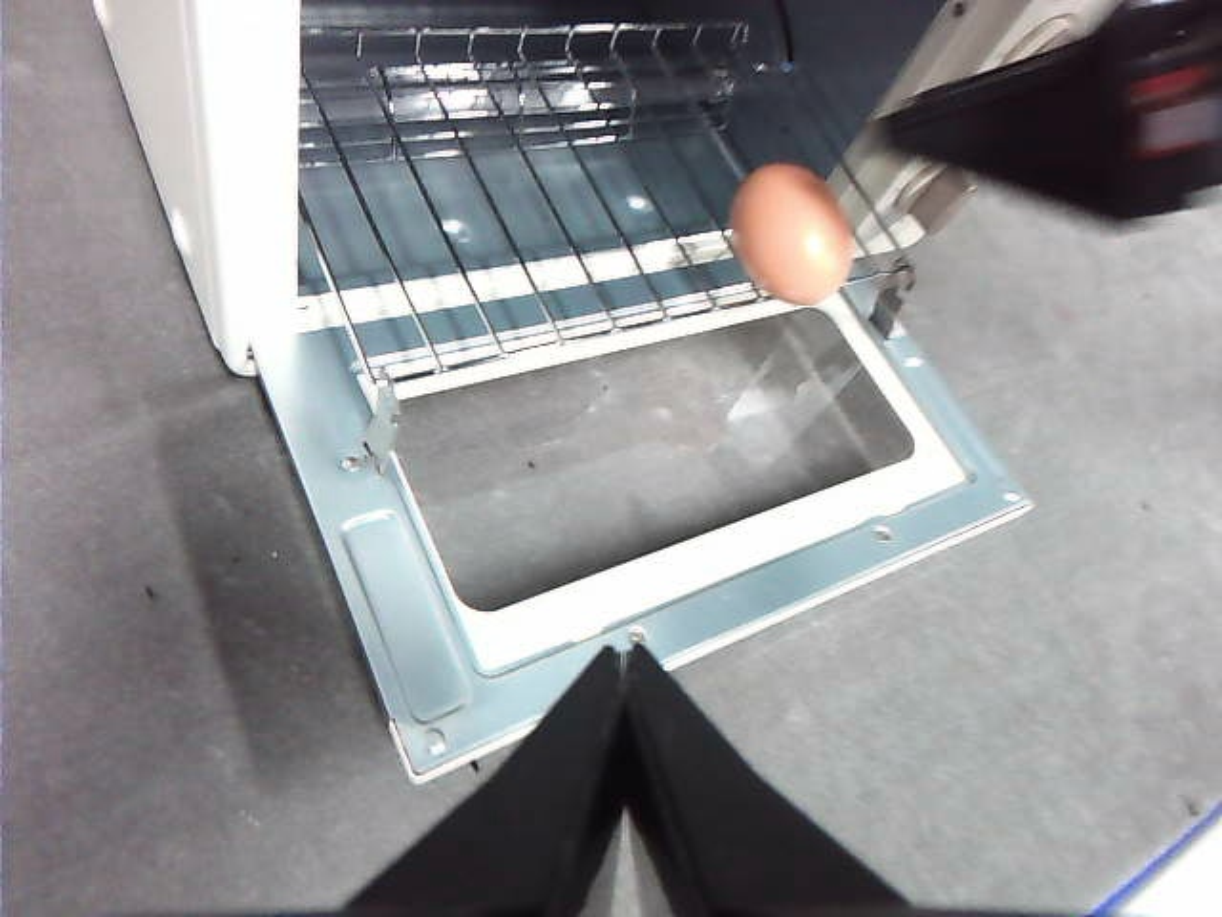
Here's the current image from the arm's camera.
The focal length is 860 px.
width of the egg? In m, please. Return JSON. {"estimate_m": 0.041}
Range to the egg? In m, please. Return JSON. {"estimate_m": 0.311}
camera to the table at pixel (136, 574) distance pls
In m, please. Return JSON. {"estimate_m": 0.298}
